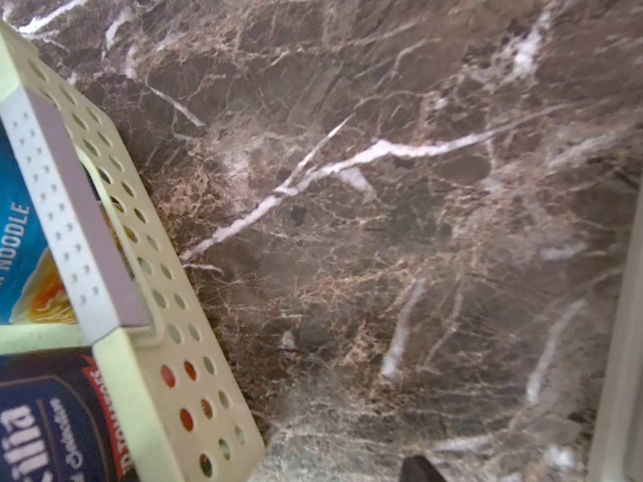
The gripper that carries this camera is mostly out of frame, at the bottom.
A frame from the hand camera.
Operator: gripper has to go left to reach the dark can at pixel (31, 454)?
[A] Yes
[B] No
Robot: [A] Yes
